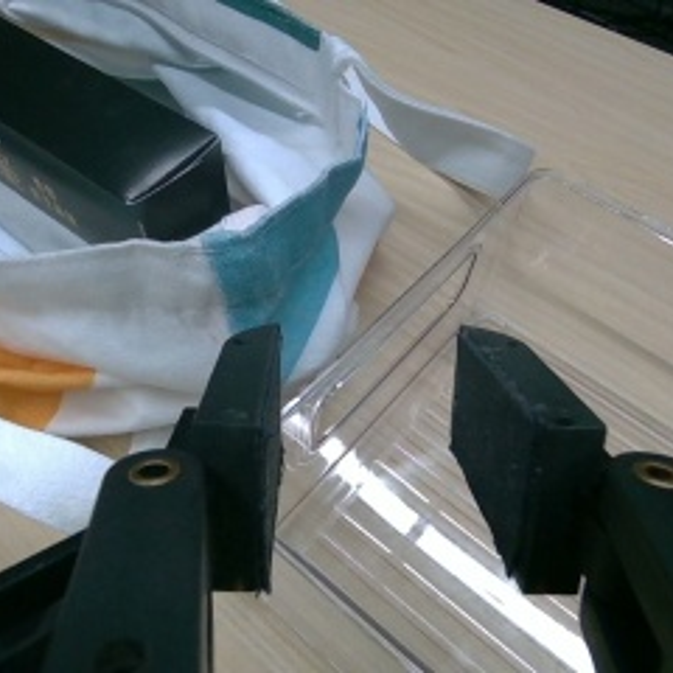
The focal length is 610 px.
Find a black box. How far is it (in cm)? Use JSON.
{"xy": [96, 152], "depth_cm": 23.0}
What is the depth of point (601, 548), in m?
0.07
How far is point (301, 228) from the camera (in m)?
0.17
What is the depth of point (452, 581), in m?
0.20
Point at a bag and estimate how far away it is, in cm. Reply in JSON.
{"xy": [9, 343], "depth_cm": 19.6}
